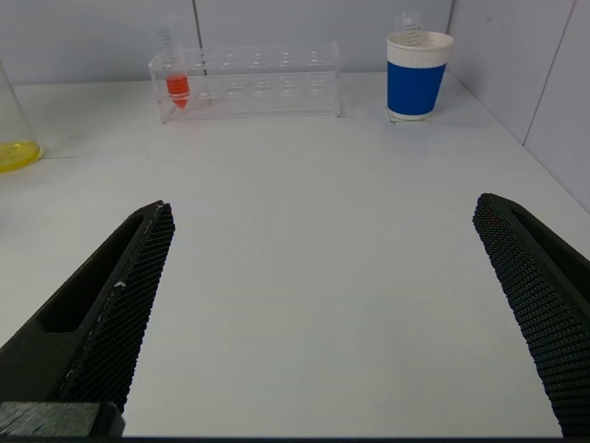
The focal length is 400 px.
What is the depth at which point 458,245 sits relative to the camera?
1.056ft

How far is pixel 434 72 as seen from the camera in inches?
18.29

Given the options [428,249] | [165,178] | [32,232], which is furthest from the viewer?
[165,178]

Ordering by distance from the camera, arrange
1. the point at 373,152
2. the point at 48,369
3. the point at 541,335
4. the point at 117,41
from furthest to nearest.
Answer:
the point at 117,41
the point at 373,152
the point at 541,335
the point at 48,369

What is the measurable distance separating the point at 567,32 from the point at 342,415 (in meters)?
0.392

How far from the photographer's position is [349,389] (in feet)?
0.743

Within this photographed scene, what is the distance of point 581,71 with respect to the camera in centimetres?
35.5

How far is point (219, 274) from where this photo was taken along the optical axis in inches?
11.93

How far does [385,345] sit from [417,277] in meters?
0.067

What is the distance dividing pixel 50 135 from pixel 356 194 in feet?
1.323

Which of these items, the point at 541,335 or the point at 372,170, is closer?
the point at 541,335

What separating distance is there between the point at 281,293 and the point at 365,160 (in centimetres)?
20.6

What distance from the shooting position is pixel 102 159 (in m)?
0.454

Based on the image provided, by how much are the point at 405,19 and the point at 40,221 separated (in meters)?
0.573

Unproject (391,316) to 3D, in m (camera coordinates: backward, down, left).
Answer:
(-0.266, 0.063, -0.065)

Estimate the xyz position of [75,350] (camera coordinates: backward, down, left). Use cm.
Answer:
(-7.2, 2.3, 4.0)

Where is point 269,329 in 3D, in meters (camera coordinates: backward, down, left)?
(-0.262, 0.071, 0.017)

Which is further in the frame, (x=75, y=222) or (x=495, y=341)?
(x=75, y=222)

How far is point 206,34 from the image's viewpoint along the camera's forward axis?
25.17 inches

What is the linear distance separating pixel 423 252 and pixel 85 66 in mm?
637

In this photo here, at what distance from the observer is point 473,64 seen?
0.567m

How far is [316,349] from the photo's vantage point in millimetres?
249

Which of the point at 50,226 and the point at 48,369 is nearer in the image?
the point at 48,369
